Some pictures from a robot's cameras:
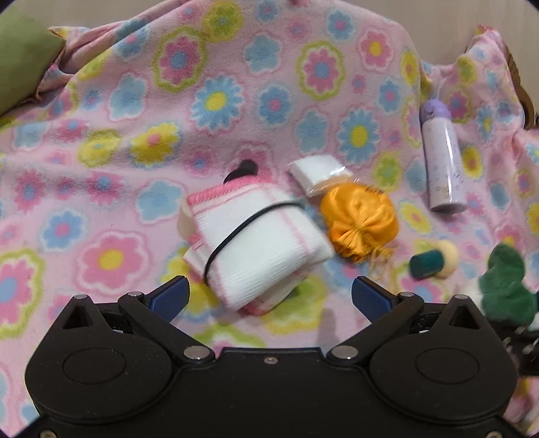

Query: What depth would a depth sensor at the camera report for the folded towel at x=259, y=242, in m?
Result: 0.134 m
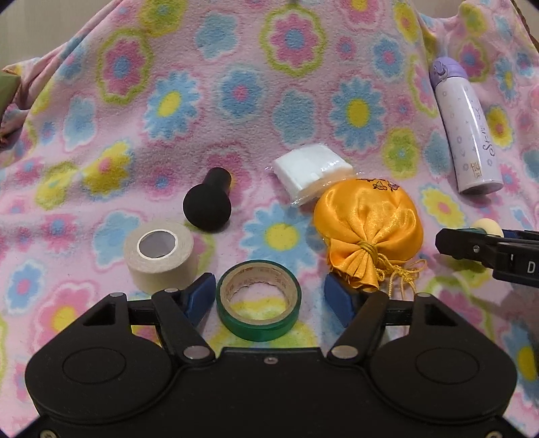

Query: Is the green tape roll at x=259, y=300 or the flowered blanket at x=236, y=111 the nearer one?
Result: the green tape roll
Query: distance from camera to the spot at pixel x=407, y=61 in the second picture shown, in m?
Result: 0.210 m
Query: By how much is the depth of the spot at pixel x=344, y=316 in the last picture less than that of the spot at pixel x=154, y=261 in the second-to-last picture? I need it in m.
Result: 0.060 m
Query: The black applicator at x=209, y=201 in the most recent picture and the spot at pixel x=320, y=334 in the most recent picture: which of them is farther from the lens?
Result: the black applicator at x=209, y=201 in the most recent picture
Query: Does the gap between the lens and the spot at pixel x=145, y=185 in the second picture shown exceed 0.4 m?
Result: no
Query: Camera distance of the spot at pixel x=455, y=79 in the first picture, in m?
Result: 0.314 m
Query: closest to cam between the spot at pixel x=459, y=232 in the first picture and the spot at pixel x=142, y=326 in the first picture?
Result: the spot at pixel x=142, y=326 in the first picture
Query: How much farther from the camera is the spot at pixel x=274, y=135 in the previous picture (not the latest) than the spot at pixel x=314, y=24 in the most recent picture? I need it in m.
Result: 0.089 m
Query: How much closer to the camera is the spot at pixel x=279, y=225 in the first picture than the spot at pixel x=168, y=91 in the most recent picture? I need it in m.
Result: 0.066 m
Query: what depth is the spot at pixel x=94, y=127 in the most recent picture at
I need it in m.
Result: 0.203 m
